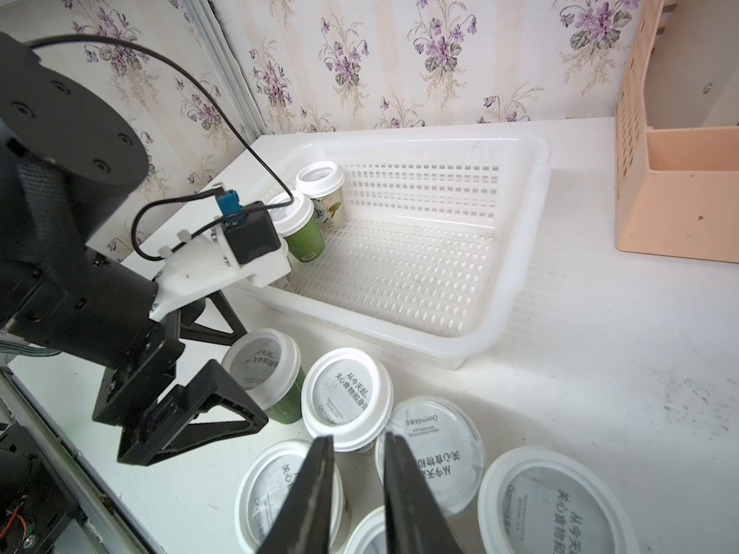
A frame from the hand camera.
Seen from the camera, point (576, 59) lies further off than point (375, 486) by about 25.6 cm.
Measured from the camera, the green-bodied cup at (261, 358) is 28.4 cm away.
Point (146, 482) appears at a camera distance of 30.6 cm.
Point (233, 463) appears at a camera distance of 29.9 cm.
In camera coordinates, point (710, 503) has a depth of 21.3 cm.
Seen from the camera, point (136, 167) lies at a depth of 14.0 cm.
